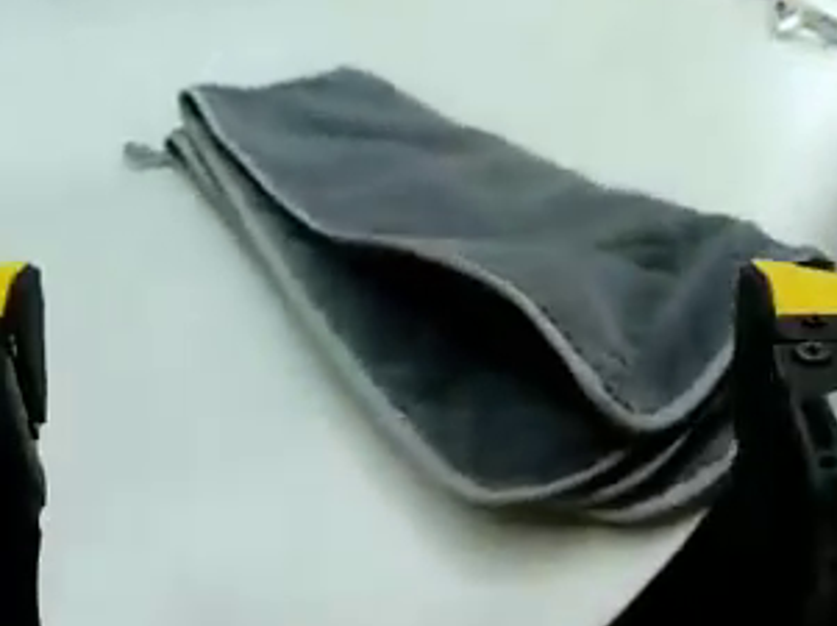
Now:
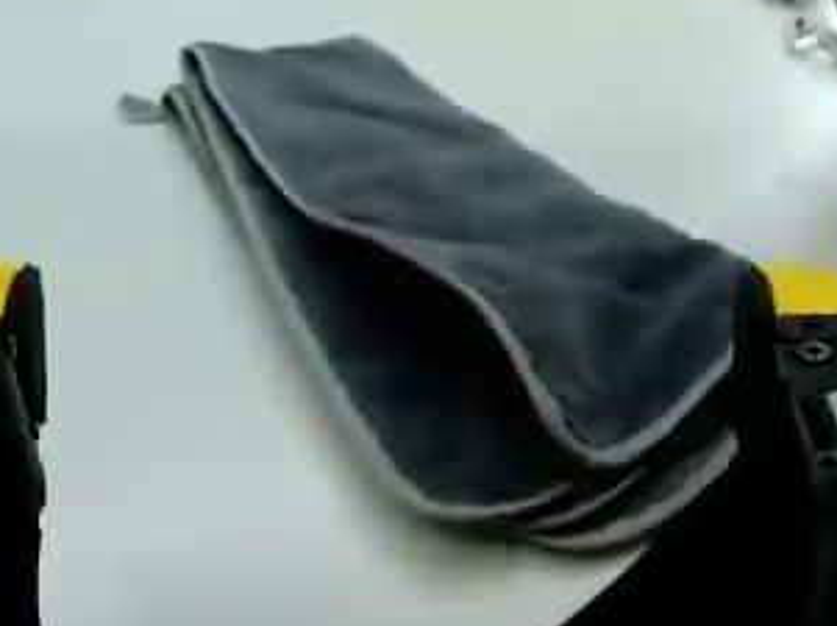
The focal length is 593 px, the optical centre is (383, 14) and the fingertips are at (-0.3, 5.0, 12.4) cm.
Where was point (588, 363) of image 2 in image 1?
[620, 335]
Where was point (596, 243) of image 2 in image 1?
[610, 229]
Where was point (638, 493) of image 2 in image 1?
[688, 456]
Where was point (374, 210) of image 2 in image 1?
[390, 221]
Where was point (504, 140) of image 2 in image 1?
[505, 147]
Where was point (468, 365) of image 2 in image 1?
[503, 352]
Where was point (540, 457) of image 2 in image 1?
[586, 430]
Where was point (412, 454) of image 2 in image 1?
[457, 444]
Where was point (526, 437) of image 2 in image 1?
[570, 412]
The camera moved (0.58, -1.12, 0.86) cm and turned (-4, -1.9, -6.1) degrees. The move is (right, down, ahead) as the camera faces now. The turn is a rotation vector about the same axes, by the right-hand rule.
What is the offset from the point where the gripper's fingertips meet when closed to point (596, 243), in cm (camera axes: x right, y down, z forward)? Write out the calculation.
Match in image 1: (610, 229)
Lens distortion: significant, but it mostly cancels in the depth
With the camera's turn undone = (610, 229) rotated by (4, 1.9, 6.1) degrees = (605, 209)
Shift in y = 209 - 243 = -34 px
Pixels from centre = 209 - 14 = 195 px
Depth = (focal length · move down - pixels from centre · move ahead) / shift = (593 · (-1.12) - 195 · 0.86) / (-34) = (-664.16 - 167.7) / (-34) = -831.86 / (-34) = 24.5 cm
Right of the camera ≈ 9.8 cm
Down from the camera ≈ 10.5 cm
Offset = (right, down, depth) - fingertips = (9.8, 10.5, 24.5) - (-0.3, 5.0, 12.4) = (10.1, 5.5, 12.1) cm
Between the fingers? no
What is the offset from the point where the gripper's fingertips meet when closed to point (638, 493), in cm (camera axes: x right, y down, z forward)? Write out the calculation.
Match in image 1: (688, 456)
Lens distortion: too large to triangulate
Depth by eye ≈ 13.3 cm
Right of the camera ≈ 8.4 cm
Down from the camera ≈ 15.8 cm
Offset = (right, down, depth) - fingertips = (8.4, 15.8, 13.3) - (-0.3, 5.0, 12.4) = (8.7, 10.8, 0.9) cm
Between the fingers? no
